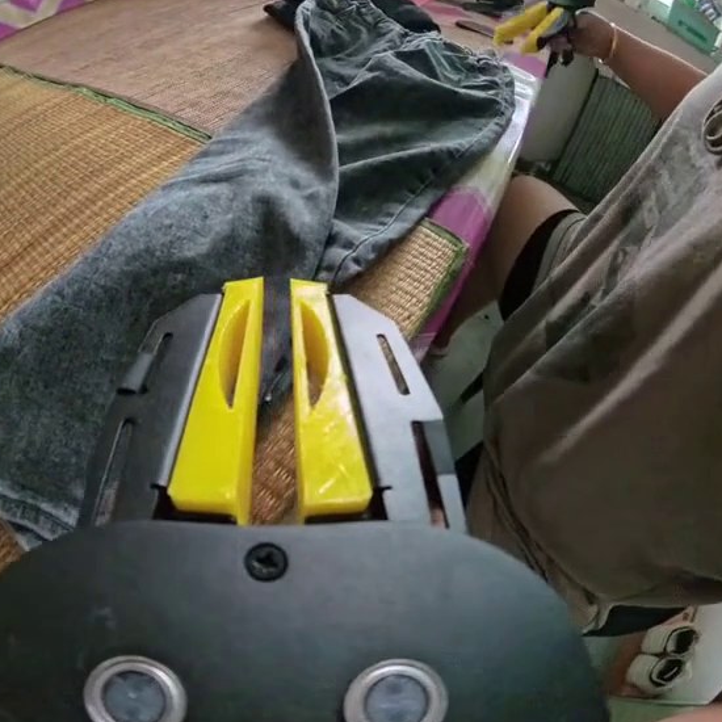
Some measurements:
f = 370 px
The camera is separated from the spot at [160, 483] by 62 mm.
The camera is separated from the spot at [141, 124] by 349 mm.
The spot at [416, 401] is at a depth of 88 mm.
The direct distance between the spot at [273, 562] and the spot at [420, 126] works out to 497 mm.
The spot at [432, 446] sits 80 mm from the camera.
